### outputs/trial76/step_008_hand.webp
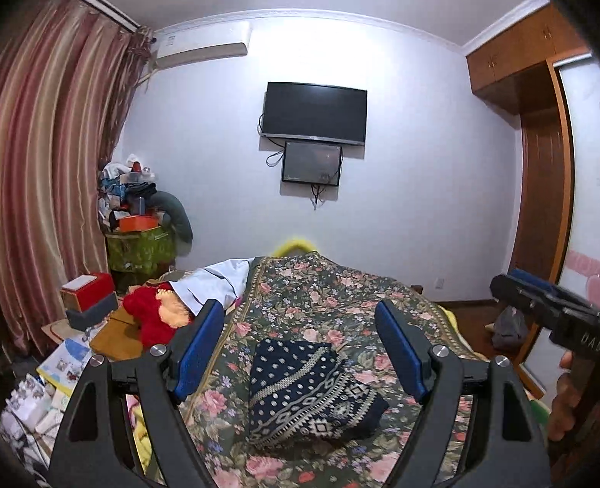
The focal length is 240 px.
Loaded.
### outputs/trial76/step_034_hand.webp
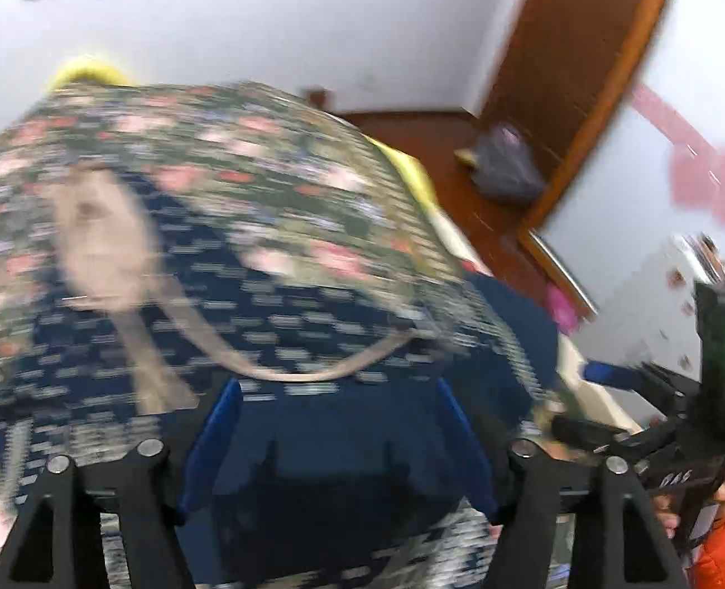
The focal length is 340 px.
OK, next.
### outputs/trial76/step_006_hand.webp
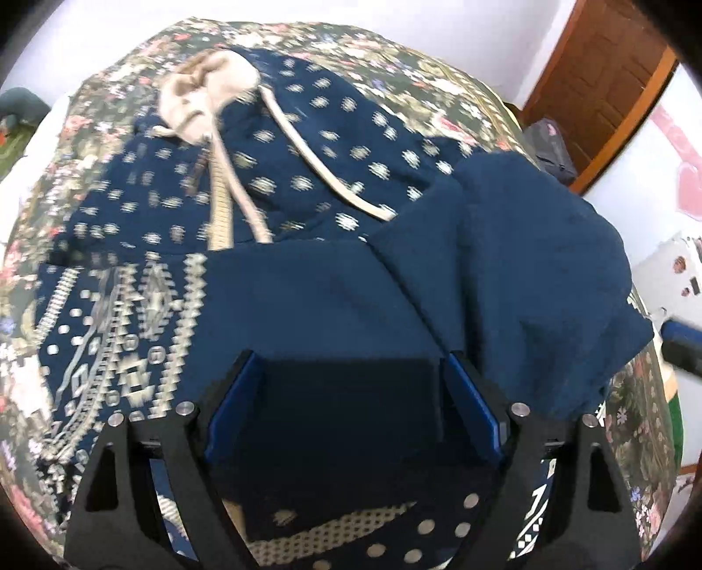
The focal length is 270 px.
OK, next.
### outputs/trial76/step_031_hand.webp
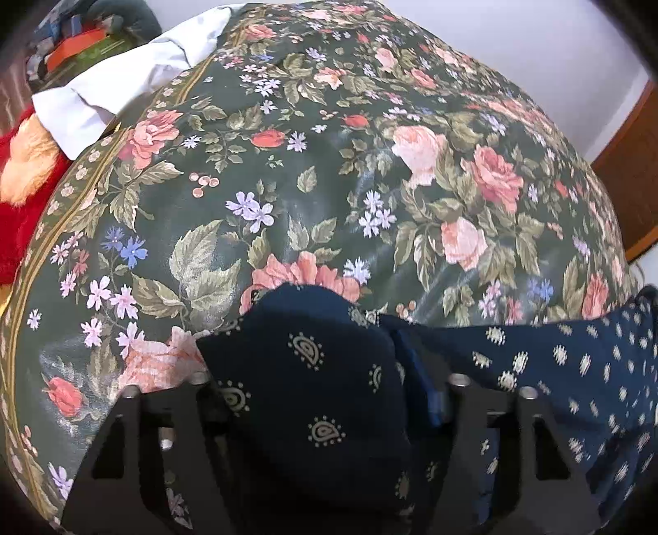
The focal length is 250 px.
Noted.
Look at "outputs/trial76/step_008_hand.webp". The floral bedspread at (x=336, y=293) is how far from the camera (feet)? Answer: 3.0 ft
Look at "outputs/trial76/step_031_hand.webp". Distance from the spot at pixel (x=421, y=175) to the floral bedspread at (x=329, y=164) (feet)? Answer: 0.2 ft
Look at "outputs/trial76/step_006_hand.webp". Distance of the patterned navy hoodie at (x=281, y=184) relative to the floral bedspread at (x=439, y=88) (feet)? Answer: 0.9 ft
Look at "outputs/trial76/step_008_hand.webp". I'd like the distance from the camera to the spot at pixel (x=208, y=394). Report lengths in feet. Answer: 1.2 ft
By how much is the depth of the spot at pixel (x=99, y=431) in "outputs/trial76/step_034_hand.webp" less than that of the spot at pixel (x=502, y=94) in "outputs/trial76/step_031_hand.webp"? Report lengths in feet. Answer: 0.3 ft
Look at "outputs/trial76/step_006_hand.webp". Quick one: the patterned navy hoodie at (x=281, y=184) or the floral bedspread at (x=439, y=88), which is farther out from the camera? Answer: the floral bedspread
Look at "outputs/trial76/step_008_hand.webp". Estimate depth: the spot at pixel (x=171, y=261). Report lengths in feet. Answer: 5.7 ft
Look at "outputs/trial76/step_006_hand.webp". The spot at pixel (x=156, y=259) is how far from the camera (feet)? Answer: 0.5 ft
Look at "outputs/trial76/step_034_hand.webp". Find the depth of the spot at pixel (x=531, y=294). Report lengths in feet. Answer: 4.1 ft
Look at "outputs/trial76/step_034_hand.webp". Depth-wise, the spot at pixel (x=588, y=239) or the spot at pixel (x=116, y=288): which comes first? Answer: the spot at pixel (x=116, y=288)
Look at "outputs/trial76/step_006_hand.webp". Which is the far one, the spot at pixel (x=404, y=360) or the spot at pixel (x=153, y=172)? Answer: the spot at pixel (x=153, y=172)
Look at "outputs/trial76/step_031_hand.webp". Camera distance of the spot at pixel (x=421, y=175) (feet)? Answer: 0.5 ft
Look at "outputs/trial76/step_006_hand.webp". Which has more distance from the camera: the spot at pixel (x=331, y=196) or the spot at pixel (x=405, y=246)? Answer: the spot at pixel (x=331, y=196)
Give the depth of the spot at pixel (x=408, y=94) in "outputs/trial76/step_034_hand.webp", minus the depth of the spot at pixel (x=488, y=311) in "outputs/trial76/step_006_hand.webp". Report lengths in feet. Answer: 5.3 ft
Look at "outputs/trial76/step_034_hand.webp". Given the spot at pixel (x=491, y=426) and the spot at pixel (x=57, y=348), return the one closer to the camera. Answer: the spot at pixel (x=491, y=426)
